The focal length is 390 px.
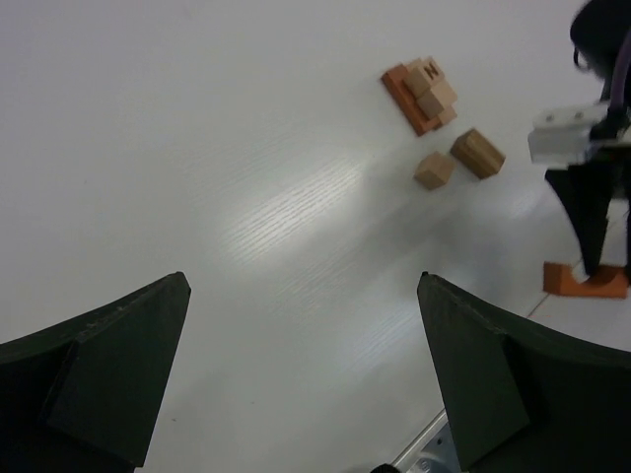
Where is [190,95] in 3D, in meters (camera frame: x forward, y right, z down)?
(0.396, -0.132, -0.146)

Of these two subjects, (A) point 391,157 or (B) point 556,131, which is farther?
(A) point 391,157

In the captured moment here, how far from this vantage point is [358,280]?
1.383 ft

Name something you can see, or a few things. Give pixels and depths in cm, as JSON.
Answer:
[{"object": "larger tan block", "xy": [477, 153], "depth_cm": 47.3}, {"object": "tan cube", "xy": [434, 169], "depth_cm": 44.6}]

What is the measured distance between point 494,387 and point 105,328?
9.4 cm

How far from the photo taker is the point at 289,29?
17.68 inches

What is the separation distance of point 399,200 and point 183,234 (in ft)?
0.803

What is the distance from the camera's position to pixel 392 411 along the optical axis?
40.8 cm

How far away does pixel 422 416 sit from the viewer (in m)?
0.418

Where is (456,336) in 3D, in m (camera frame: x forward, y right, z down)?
(0.112, 0.040, 0.029)

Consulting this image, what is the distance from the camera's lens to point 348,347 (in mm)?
405

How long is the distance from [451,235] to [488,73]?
253 mm

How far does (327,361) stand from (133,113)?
1.025 feet

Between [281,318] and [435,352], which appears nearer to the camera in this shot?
[435,352]

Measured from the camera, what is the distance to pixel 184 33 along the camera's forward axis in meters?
0.406

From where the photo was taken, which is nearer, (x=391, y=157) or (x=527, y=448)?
(x=527, y=448)

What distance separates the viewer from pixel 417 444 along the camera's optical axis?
405 millimetres

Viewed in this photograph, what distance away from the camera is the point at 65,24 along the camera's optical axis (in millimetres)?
369
